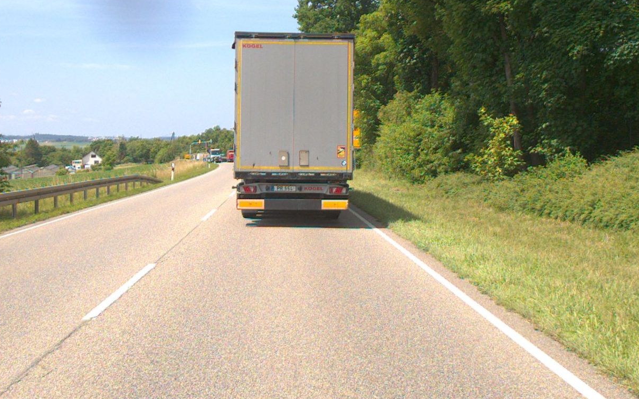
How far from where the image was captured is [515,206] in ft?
75.3

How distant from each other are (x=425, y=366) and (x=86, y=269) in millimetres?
6642

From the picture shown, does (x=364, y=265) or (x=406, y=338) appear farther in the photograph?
(x=364, y=265)

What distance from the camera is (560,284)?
10206 millimetres

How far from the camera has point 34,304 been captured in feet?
28.9

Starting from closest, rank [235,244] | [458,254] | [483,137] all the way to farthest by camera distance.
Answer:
1. [458,254]
2. [235,244]
3. [483,137]

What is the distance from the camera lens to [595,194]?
61.9 feet

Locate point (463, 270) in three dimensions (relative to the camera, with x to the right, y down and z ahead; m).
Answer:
(1.89, 0.89, 11.38)

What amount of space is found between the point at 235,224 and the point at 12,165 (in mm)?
8884

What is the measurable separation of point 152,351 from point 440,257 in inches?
277

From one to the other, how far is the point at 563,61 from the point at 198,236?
1496cm

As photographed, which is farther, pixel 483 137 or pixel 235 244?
pixel 483 137

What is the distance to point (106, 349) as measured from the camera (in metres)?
6.78

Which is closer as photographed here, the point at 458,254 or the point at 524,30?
the point at 458,254

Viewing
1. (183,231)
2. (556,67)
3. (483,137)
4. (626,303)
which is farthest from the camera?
(483,137)

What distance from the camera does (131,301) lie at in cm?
895

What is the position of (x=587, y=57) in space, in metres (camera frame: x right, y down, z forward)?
(8.11, -4.11, 25.92)

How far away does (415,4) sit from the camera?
39721 millimetres

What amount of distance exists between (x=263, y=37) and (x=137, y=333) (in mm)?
10879

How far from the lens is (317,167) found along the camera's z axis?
17.5 metres

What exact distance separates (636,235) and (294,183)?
8.16 meters

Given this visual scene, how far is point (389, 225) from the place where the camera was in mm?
19057

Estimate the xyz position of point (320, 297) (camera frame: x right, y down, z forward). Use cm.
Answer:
(0, 101, 934)
